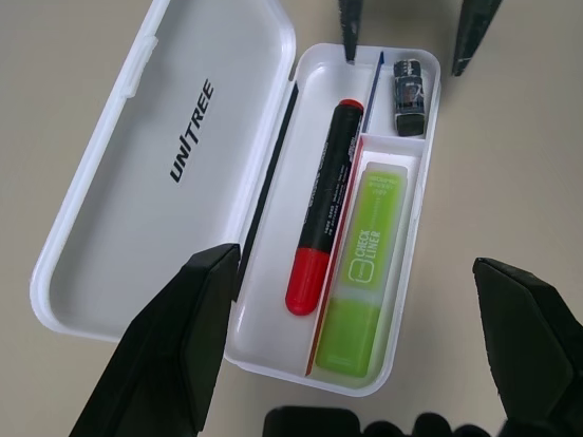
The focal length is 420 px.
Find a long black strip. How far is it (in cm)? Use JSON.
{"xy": [295, 90], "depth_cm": 25.7}
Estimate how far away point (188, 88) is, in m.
0.20
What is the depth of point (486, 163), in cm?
23.1
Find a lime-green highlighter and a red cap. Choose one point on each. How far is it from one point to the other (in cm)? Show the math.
Lime-green highlighter: pixel (358, 290), depth ≈ 20.6 cm
Red cap: pixel (309, 269), depth ≈ 21.3 cm
Gap in the image plane ≈ 2.6 cm
Depth gap = 21.3 − 20.6 = 0.7 cm
Distance = √(gap in the image plane² + depth gap²) = √(2.6² + 0.7²) = 2.7 cm
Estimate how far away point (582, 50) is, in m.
0.24
